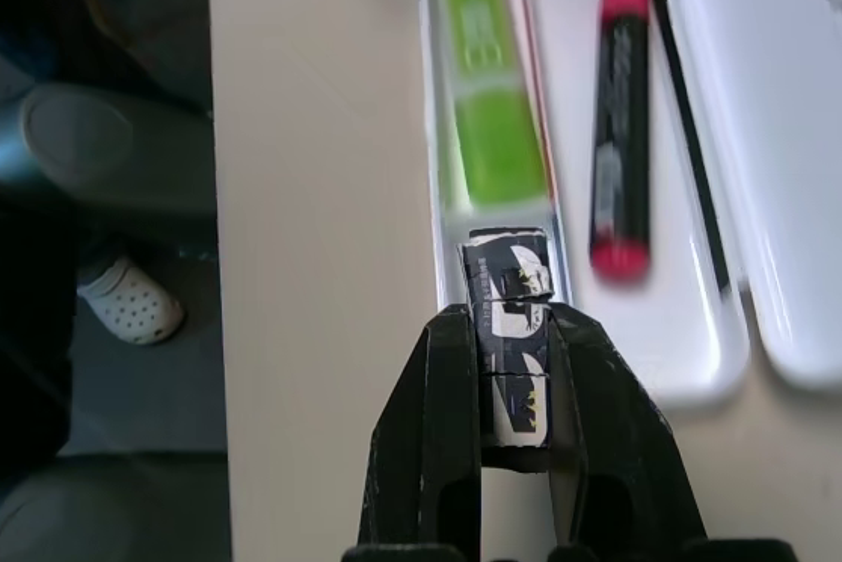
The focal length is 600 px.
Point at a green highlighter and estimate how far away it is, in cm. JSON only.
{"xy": [501, 151], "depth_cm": 19.2}
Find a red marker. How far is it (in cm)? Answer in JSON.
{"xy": [622, 136], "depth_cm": 18.7}
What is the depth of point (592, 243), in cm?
18.2
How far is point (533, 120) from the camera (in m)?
0.199
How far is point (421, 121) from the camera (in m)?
0.213
